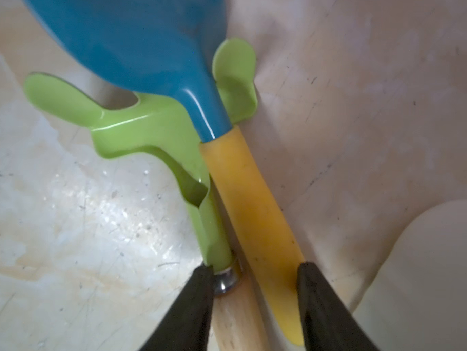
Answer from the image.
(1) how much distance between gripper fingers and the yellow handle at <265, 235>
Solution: 2 cm.
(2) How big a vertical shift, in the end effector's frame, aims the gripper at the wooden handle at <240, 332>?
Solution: Down: 2 cm.
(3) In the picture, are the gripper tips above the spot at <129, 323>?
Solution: Yes.
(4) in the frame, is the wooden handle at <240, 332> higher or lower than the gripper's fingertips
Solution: Lower.
